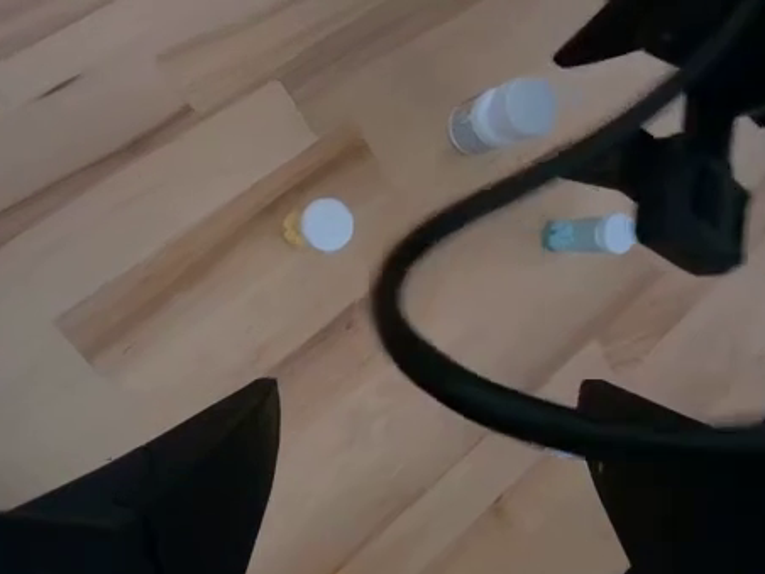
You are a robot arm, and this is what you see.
Looking from the camera, should the label 'the white bottle located at (508, 115) is on the left of the white cap located at (327, 217)' be rejected? Answer in JSON. -> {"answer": "yes"}
Filling the blank in 'the white bottle located at (508, 115) is to the ___ of the white cap located at (327, 217)', which word makes it true, left or right? Answer in JSON. -> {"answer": "right"}
If a gradient fades the image to black at its top edge, which of the white cap located at (327, 217) or the white bottle located at (508, 115) would be dimmed more? Answer in JSON. -> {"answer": "the white bottle"}
